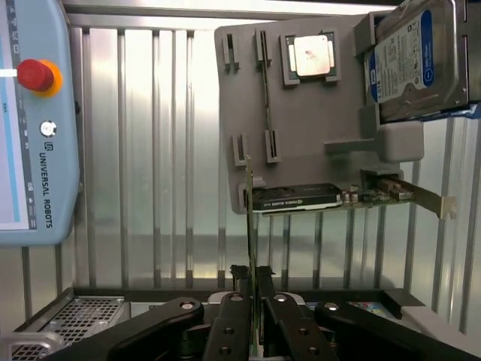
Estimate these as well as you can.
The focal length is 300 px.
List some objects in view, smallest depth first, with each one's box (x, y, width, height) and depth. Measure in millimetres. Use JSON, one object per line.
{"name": "silver hard drive", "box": [365, 0, 103, 122], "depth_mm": 249}
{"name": "CPU processor", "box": [293, 35, 38, 42], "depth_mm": 327}
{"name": "gray plastic tray", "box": [215, 15, 184, 198], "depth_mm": 348}

